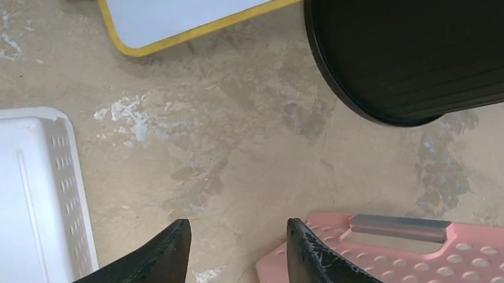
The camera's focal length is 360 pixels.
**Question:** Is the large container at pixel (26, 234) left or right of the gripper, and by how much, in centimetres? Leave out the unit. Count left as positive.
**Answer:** 12.3

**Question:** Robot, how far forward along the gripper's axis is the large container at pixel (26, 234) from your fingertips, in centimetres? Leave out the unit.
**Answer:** 2.6

